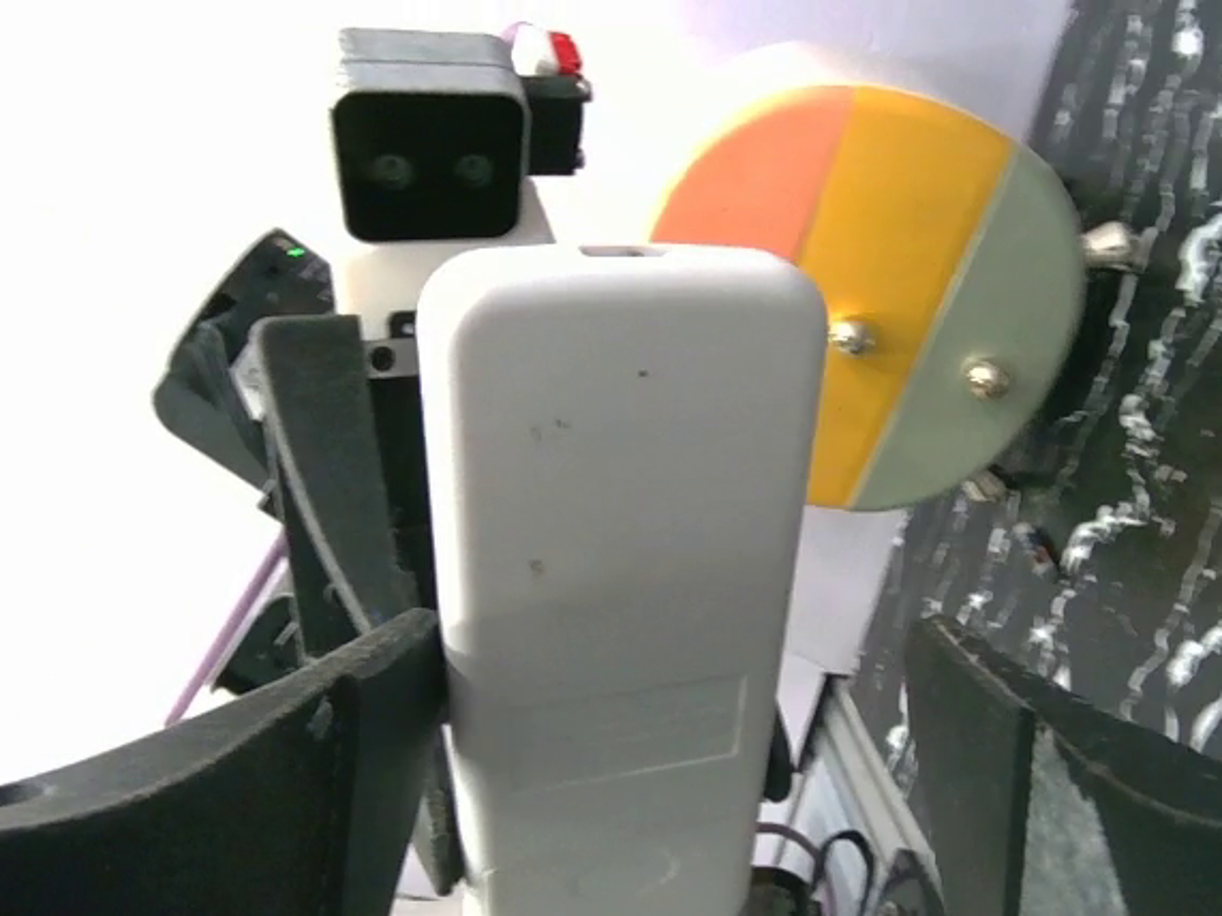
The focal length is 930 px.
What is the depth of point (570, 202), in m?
0.656
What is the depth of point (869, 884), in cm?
62.7
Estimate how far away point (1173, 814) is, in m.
0.066
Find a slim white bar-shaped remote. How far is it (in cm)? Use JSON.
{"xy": [617, 358], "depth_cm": 12.0}
